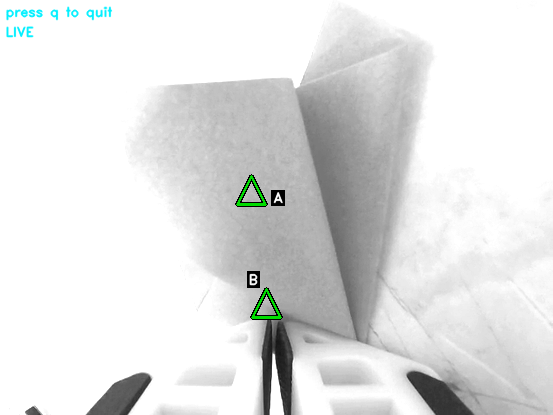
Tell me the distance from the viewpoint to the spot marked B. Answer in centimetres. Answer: 8.4
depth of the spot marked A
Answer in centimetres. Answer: 6.9
